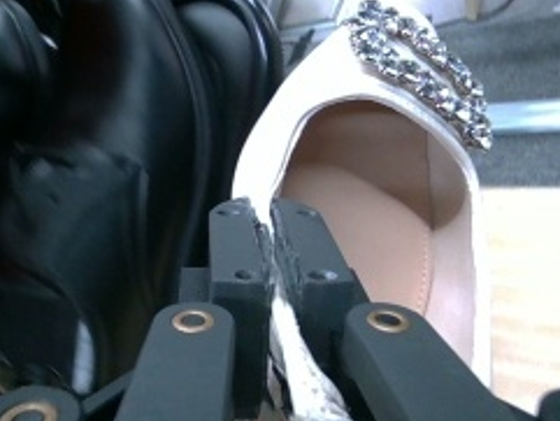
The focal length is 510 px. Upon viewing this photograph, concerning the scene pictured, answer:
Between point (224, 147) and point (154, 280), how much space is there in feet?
0.271

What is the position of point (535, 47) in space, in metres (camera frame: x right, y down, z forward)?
(0.637, -0.410, 1.354)

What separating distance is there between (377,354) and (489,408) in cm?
1.4

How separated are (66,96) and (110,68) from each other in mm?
30

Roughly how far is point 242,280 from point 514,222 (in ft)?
1.160

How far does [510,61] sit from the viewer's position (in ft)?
4.461

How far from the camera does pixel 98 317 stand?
0.214 m

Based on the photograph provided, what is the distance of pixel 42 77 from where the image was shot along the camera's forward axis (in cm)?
32.0

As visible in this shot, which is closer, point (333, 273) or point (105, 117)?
point (333, 273)

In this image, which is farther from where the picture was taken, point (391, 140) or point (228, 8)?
point (228, 8)

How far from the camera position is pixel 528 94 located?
50.36 inches

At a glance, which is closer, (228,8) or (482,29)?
(228,8)

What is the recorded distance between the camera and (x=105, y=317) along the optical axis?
0.216 m

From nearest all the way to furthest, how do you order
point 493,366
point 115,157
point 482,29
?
point 115,157 < point 493,366 < point 482,29

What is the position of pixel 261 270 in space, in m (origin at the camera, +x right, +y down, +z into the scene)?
(-0.003, 0.010, 0.085)

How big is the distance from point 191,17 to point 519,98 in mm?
1180

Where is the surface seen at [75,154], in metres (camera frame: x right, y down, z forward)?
(-0.103, -0.028, 0.243)

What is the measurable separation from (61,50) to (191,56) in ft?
0.273

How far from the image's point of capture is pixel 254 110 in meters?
0.278

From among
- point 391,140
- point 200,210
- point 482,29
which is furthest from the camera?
point 482,29

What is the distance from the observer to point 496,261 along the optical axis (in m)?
0.377

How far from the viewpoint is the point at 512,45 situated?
1.389 m

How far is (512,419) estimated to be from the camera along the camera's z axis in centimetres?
5.7
